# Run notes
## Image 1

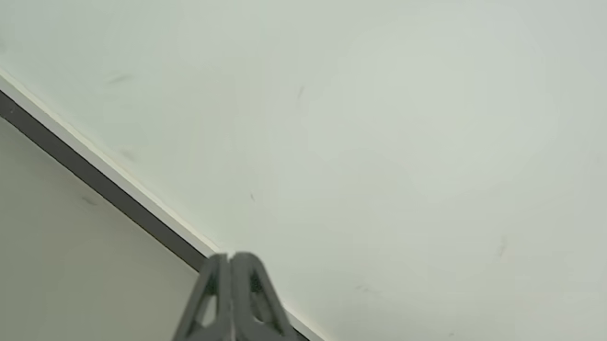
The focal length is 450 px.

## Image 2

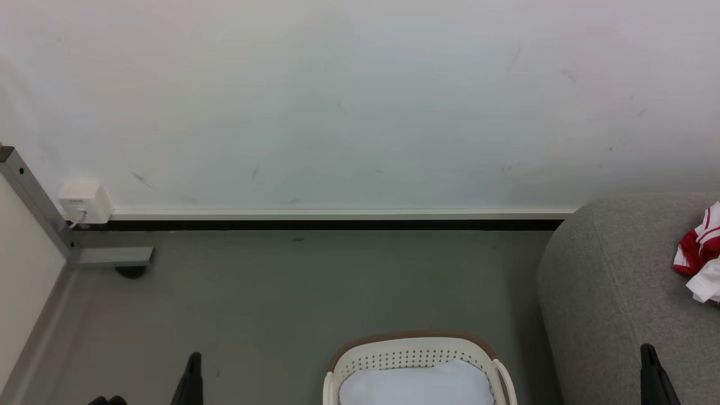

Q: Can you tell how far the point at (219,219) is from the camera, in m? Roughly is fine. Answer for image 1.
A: 0.79 m.
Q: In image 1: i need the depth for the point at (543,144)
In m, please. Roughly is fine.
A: 0.72 m.
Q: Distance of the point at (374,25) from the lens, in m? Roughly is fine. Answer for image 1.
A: 0.64 m.
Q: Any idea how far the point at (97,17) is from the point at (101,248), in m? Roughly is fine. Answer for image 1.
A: 0.35 m.
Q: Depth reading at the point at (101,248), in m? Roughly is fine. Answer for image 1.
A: 0.69 m.
